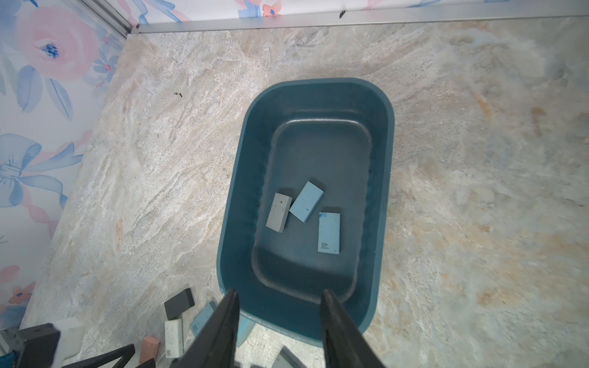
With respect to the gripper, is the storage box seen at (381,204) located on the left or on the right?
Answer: Right.
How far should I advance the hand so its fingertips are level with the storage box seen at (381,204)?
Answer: Roughly 9.6 cm ahead of the tips.
